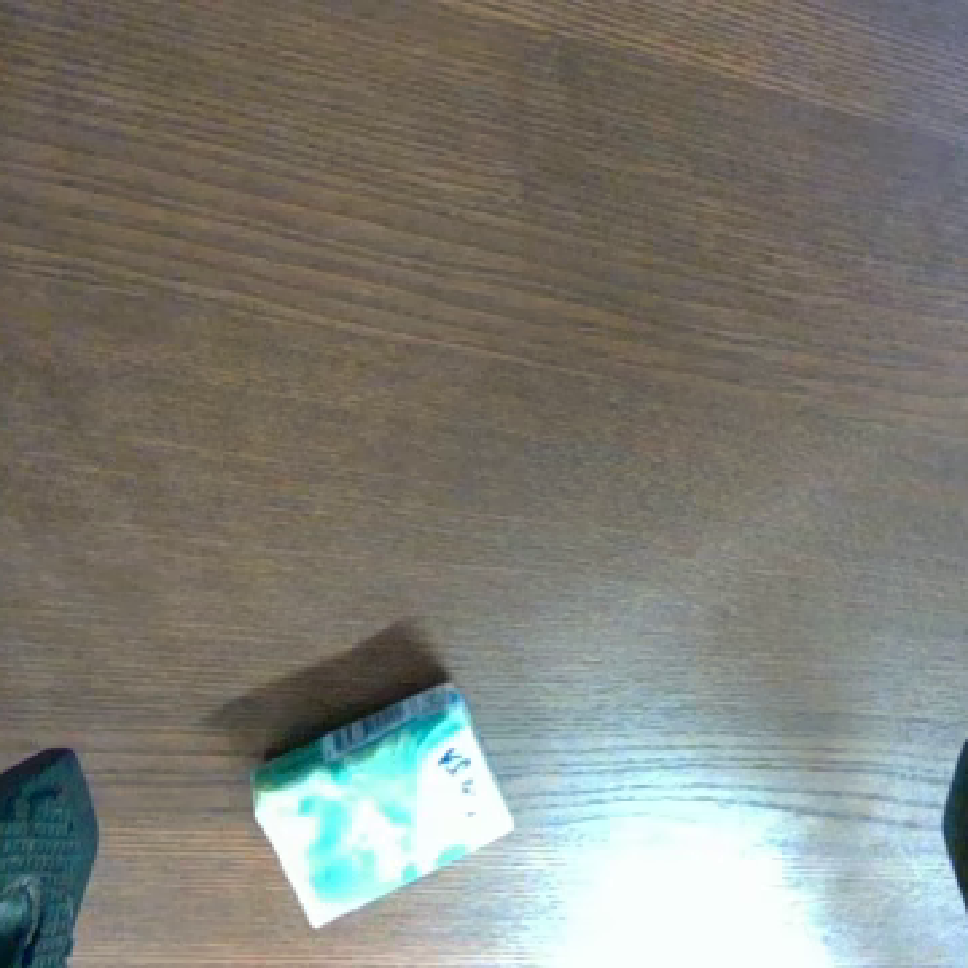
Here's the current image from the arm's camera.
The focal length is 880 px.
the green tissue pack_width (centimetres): 7.2
